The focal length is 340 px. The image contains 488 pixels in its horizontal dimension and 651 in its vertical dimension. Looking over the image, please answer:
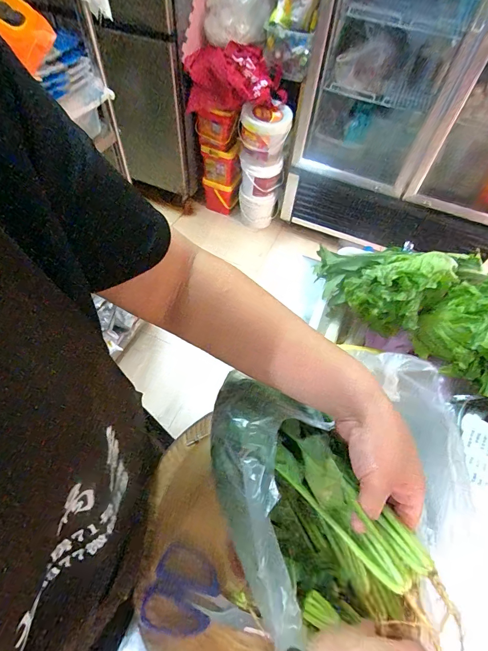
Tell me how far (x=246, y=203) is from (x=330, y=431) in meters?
1.744

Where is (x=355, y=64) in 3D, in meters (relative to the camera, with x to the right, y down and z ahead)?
(0.460, -1.078, 1.415)

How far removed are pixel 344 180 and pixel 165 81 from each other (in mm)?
940

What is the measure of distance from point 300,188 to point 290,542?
1.772m

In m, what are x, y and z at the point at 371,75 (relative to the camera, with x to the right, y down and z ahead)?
(0.525, -1.030, 1.414)

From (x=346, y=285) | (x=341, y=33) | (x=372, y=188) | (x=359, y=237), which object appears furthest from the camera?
(x=359, y=237)

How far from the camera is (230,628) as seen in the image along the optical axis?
1.288 ft

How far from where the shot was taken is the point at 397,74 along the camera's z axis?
136.3 cm

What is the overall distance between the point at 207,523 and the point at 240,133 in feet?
5.279

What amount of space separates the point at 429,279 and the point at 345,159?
1.403 meters

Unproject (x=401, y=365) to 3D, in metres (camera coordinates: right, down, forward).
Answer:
(0.152, 0.038, 0.332)

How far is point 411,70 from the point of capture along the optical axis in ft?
4.378

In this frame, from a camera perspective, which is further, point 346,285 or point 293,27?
point 293,27

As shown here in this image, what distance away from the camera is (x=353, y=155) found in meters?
1.670

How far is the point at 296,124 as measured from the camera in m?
1.681

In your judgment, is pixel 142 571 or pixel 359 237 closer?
pixel 142 571

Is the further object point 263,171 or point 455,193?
point 455,193

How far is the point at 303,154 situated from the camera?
69.38 inches

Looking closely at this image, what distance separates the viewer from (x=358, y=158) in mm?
1676

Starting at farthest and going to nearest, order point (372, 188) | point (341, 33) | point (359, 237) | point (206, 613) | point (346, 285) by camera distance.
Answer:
point (359, 237) > point (372, 188) > point (341, 33) > point (346, 285) > point (206, 613)

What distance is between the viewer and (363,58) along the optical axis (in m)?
1.389

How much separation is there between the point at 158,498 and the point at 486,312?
55.0 cm

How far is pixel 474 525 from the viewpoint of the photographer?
0.447m
